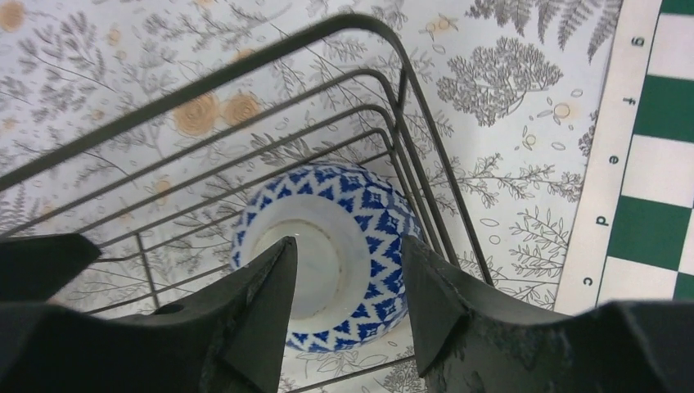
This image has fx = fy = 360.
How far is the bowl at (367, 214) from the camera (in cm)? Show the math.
True size: about 9.8 cm
Opposite edges: (280, 176), (385, 332)
Apparent size = sqrt((385 - 280)^2 + (332 - 176)^2) = 188 px
Distance from the camera = focal length * true size / apparent size = 360 * 9.8 / 188 = 18.8 cm
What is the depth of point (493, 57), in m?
0.231
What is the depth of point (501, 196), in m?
0.225
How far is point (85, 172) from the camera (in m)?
0.296
